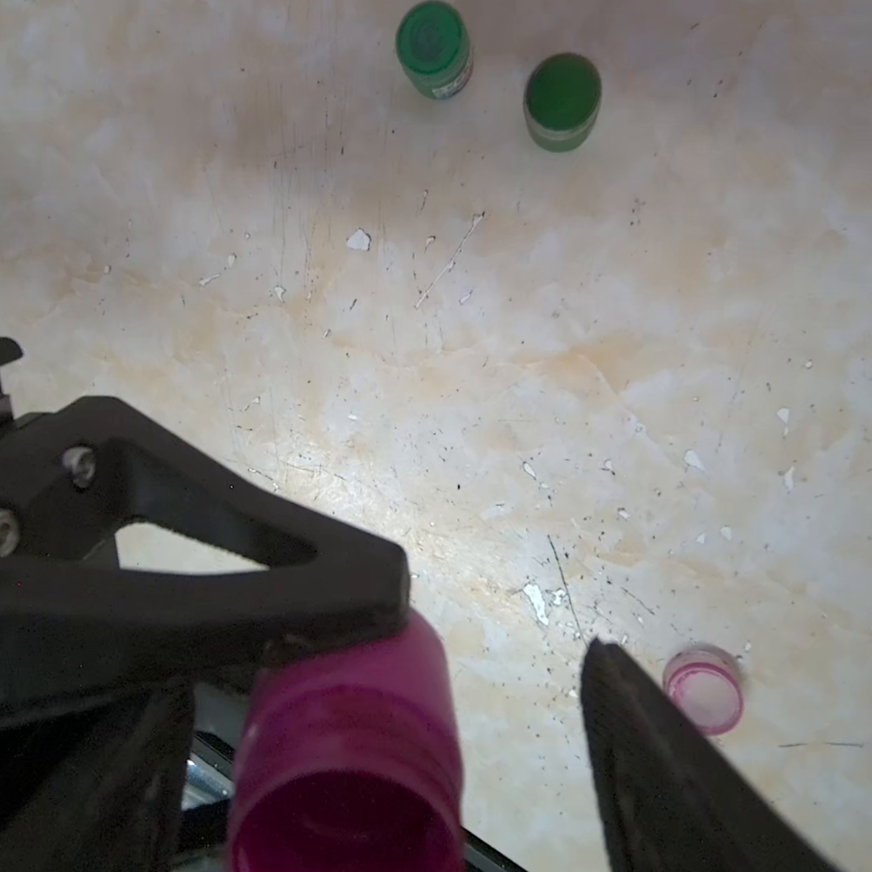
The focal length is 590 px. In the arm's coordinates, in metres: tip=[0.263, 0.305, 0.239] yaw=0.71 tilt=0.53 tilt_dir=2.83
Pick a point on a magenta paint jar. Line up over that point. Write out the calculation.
Magenta paint jar: at (349, 757)
Going straight down, the gripper lands at: (387, 683)
Gap right in the picture ≈ 0.002 m
Gap up in the picture ≈ 0.004 m
Picture right, in the arm's axes = (cos(yaw), sin(yaw)) = (cos(0.71), sin(0.71)) = (0.758, 0.652)
Picture up, in the arm's axes = (-sin(yaw), cos(yaw)) = (-0.652, 0.758)
Move = gap right × picture right + gap up × picture up = 0.002 × (0.758, 0.652) + 0.004 × (-0.652, 0.758) = (-0.001, 0.004) m
Goal = tip + move = (0.263, 0.305) + (-0.001, 0.004) = (0.262, 0.309) m
Length of the move = √((-0.001)² + 0.004²) = 0.004 m
Already lined up (within 0.02 m)? 0.004 < 0.02, so yes
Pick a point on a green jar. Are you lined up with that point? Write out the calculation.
Green jar: at (430, 44)
Going straight down, the gripper lands at: (387, 683)
Gap right in the picture ≈ -0.036 m, ignoring height (the point only appears right of the landing spot because of the viewpoint)
Gap up in the picture ≈ 0.180 m
Picture right, in the arm's axes = (cos(yaw), sin(yaw)) = (cos(0.71), sin(0.71)) = (0.758, 0.652)
Picture up, in the arm's axes = (-sin(yaw), cos(yaw)) = (-0.652, 0.758)
Move = gap right × picture right + gap up × picture up = -0.036 × (0.758, 0.652) + 0.180 × (-0.652, 0.758) = (-0.145, 0.113) m
Goal = tip + move = (0.263, 0.305) + (-0.145, 0.113) = (0.118, 0.418) m
Length of the move = √((-0.145)² + 0.113²) = 0.184 m
Lined up (within 0.02 m)? 0.184 ≥ 0.02, so no
